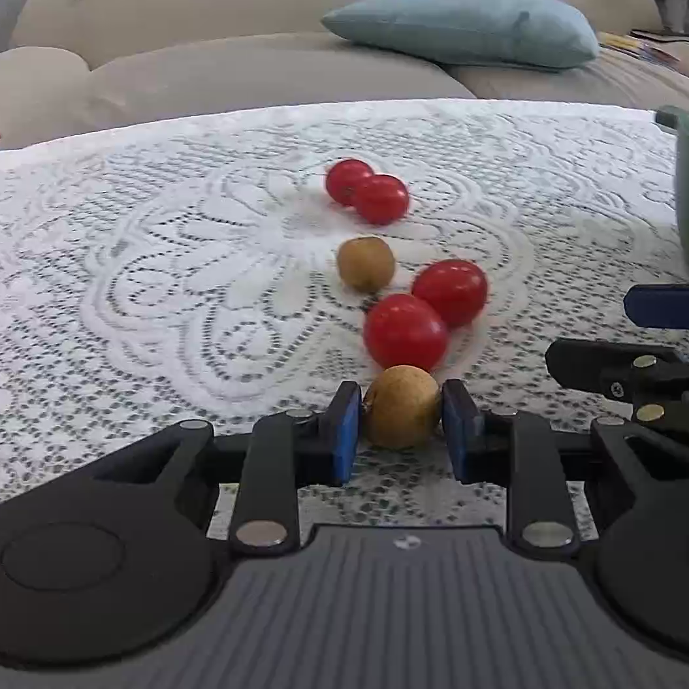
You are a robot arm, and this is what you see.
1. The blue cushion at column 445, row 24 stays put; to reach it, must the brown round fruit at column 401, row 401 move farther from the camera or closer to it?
farther
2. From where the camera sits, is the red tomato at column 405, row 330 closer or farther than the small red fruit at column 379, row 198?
closer
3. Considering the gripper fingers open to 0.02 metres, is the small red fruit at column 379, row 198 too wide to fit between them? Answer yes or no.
yes
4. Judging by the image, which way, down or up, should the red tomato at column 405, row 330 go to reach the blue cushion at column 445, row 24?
up
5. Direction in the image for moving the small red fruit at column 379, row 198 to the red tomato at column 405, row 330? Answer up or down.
down
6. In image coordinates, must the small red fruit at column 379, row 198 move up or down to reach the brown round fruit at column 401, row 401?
down
